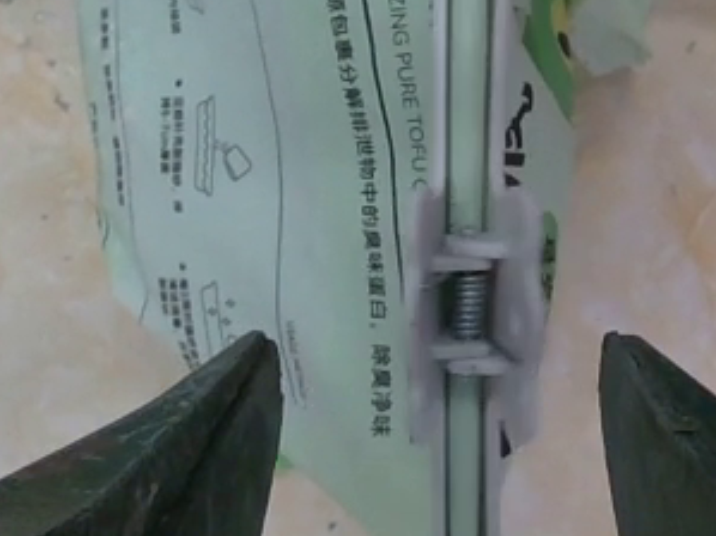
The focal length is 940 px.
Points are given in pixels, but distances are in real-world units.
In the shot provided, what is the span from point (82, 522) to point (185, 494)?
0.89 inches

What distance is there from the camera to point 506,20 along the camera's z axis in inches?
6.55

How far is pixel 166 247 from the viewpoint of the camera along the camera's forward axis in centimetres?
25.0

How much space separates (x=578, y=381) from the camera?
39.4 cm

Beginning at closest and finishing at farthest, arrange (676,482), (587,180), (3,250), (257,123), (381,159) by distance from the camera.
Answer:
(676,482) → (381,159) → (257,123) → (3,250) → (587,180)

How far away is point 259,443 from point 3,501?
0.187ft

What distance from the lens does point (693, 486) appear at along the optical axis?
0.304 ft

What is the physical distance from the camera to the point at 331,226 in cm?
21.5

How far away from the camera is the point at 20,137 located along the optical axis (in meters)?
0.347

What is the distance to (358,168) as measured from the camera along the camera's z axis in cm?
20.7

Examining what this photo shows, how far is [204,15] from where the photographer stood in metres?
0.234

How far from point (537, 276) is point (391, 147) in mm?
48

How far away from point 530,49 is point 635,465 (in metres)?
0.147

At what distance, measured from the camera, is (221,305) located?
24.1 centimetres

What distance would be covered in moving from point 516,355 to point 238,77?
4.11 inches

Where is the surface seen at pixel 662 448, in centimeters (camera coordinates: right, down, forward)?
(3.5, 2.1, 10.6)

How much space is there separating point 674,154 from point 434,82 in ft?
0.841

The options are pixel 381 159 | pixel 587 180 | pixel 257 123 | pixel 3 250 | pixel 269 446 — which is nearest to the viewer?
pixel 269 446

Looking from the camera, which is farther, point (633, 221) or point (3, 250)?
point (633, 221)

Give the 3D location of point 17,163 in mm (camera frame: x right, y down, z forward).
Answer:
(-120, -37, 348)

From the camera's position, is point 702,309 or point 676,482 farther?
point 702,309

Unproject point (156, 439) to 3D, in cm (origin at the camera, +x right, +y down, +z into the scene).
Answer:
(-2.1, 1.8, 10.4)

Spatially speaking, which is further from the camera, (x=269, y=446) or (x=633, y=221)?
(x=633, y=221)
